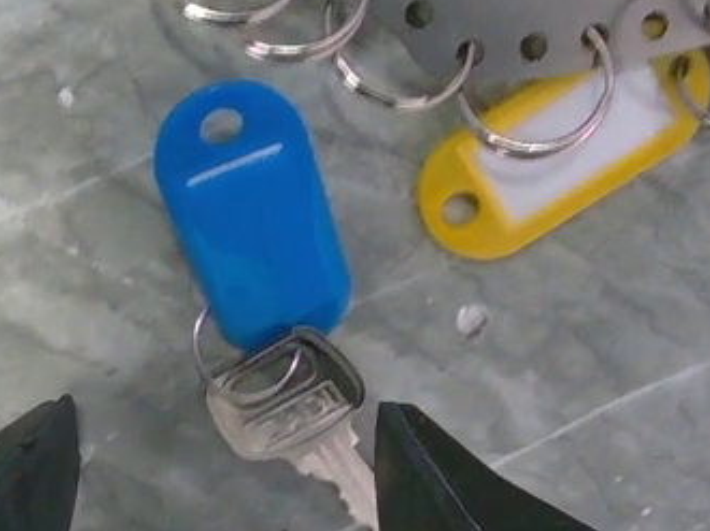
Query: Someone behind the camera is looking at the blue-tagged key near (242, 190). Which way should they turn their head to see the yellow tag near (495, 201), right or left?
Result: right
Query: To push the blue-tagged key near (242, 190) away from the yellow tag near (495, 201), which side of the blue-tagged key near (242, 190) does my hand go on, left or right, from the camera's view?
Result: right
